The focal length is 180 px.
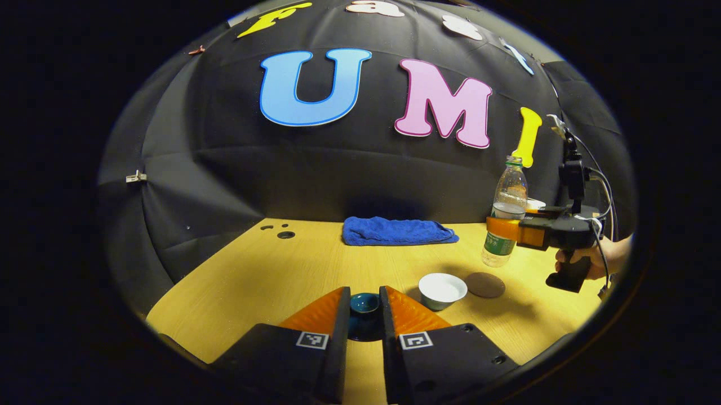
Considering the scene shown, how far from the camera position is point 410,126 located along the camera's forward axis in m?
0.46

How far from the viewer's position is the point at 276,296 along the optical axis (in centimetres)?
24.0

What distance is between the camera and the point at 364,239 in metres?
0.48

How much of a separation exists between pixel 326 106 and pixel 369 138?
0.16 m

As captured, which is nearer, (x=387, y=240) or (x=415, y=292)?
(x=415, y=292)

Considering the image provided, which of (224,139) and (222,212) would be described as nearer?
(224,139)

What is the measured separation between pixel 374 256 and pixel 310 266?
0.509ft

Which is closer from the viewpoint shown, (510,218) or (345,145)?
(510,218)

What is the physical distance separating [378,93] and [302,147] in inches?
11.00

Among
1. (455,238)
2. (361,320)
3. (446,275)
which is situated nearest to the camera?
(361,320)

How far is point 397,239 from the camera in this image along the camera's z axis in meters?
0.48

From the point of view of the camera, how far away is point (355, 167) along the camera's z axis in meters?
0.51

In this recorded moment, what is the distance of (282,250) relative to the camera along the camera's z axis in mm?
401

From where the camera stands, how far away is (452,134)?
0.48 meters

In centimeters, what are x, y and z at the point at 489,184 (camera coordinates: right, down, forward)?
(49.6, -8.9, 55.7)

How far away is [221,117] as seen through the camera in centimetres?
35.6

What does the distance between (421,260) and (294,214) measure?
436 mm

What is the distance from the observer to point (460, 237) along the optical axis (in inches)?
20.24

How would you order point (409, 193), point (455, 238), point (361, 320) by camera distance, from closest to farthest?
point (361, 320) < point (455, 238) < point (409, 193)

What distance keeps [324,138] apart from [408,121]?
24.6 centimetres

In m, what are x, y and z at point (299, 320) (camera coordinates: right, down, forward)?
(-0.036, 0.078, 0.081)

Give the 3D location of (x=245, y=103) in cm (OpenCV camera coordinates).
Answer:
(-33.1, -33.2, 35.7)

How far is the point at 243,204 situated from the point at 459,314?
0.68 metres
